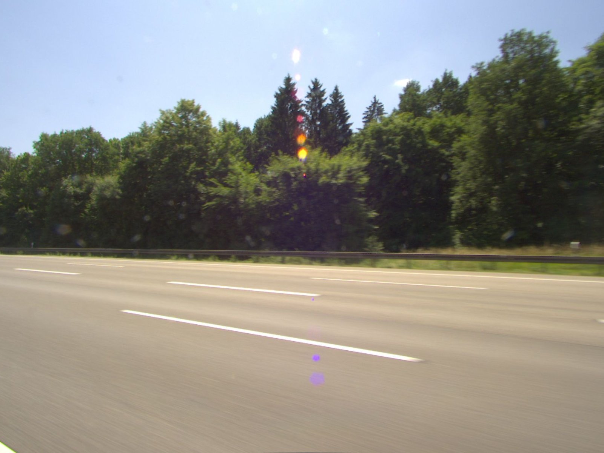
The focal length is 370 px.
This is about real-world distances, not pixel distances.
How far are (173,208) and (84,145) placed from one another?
22387 mm

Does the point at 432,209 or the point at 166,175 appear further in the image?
the point at 432,209

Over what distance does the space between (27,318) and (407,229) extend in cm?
3327

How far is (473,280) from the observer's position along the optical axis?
13.3 m

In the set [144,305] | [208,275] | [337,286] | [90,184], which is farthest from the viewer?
[90,184]

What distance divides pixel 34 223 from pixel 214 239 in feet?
121

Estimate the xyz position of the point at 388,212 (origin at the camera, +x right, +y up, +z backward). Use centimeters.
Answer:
(824, 125, -3515)

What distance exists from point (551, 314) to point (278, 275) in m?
9.89

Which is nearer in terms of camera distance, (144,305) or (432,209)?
(144,305)

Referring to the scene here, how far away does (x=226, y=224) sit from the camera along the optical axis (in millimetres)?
32491

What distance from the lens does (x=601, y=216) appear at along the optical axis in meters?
25.6

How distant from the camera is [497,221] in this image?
31417mm

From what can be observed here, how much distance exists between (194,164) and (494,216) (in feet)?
87.6

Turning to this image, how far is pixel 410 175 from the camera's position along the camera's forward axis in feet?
115

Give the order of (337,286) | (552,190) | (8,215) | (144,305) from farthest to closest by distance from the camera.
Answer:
1. (8,215)
2. (552,190)
3. (337,286)
4. (144,305)

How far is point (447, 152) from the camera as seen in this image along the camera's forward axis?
125ft

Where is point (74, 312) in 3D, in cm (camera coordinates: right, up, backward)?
(-469, -171, -768)

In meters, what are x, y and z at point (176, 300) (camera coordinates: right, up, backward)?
(-3.07, -1.75, -9.08)

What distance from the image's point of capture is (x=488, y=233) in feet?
100

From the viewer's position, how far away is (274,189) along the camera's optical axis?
95.6ft

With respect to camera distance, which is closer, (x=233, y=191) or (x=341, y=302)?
(x=341, y=302)

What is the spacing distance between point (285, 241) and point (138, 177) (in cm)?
1862

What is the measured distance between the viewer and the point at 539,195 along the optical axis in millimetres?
29922
